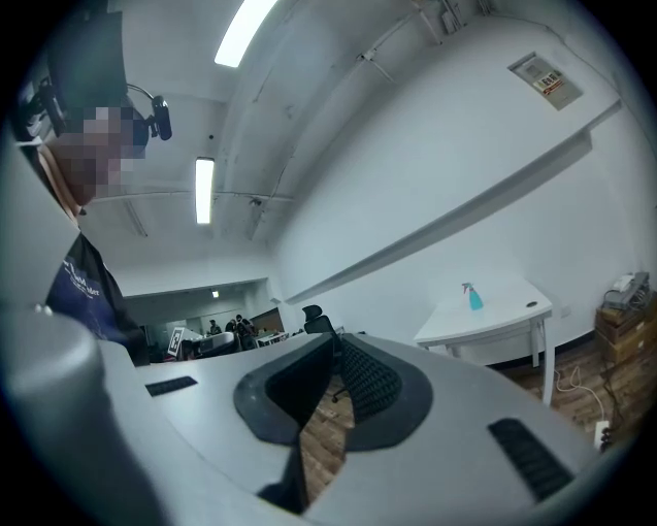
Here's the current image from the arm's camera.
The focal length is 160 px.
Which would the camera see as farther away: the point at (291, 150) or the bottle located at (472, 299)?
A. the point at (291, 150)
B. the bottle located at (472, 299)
A.
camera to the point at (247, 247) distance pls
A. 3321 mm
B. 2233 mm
A.
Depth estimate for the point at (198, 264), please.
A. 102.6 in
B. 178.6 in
A.
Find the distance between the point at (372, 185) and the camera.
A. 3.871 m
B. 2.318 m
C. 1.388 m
C.
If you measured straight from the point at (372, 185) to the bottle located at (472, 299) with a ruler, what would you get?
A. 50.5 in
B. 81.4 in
A.
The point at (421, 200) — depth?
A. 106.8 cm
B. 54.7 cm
A.
